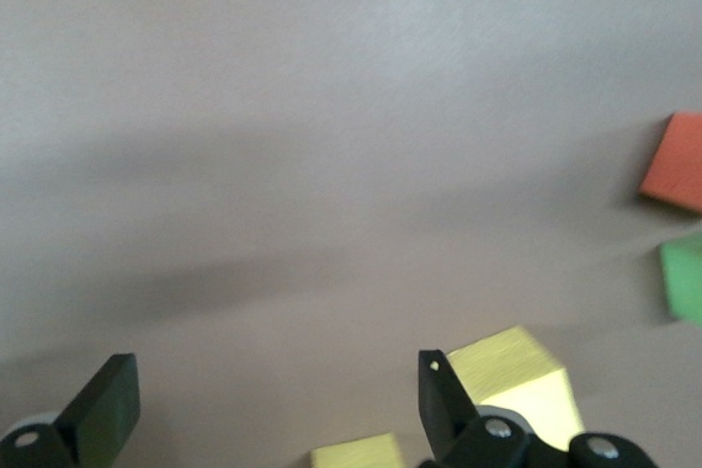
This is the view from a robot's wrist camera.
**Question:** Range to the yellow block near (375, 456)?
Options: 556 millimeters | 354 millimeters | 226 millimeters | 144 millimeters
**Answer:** 354 millimeters

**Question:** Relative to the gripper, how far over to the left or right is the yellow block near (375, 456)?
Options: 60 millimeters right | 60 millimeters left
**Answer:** 60 millimeters right

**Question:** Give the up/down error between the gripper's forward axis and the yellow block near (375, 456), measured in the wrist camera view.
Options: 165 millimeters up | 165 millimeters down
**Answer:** 165 millimeters down

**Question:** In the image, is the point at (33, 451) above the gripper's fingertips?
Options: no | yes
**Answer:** no

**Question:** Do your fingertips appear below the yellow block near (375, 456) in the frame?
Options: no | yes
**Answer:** no

